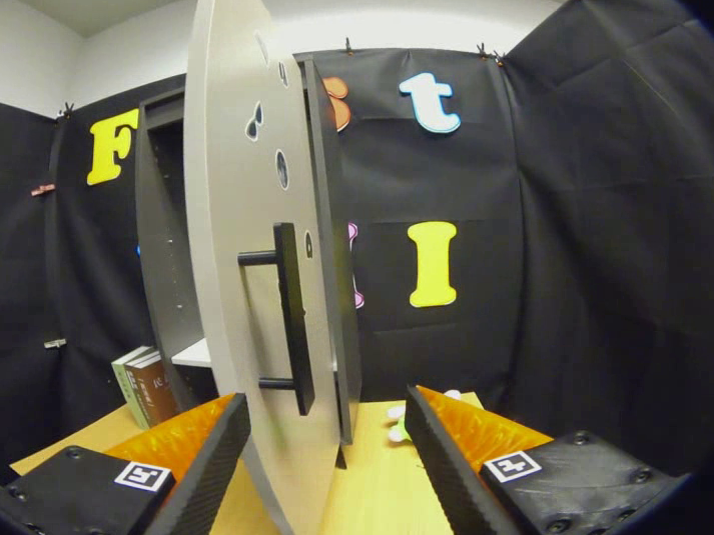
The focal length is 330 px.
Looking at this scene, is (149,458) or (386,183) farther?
(386,183)

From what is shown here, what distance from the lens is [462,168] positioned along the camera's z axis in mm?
959

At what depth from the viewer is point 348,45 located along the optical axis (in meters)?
0.929

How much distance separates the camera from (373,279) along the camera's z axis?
983 millimetres

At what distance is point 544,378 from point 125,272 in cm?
150.2

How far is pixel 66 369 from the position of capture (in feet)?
2.856

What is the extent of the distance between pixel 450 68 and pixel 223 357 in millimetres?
1208

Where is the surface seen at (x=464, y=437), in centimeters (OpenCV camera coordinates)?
(4.1, 7.2, 10.2)

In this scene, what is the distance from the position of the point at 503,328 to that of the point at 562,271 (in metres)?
0.298

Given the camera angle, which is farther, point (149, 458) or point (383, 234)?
point (383, 234)

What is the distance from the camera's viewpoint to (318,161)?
0.479m

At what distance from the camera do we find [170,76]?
91.4 centimetres

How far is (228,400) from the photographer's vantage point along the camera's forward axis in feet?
0.446

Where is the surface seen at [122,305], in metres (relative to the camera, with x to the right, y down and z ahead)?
(-0.817, 0.164, 0.938)

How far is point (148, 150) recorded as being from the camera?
1.771 ft

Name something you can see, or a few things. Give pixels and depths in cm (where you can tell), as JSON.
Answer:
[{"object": "wooden table", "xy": [367, 503]}, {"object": "white shelf", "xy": [196, 353], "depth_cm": 59.3}, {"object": "dark cabinet", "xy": [161, 233], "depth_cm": 58.8}]

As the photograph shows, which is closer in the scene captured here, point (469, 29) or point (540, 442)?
point (540, 442)

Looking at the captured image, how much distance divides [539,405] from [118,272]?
1.582m
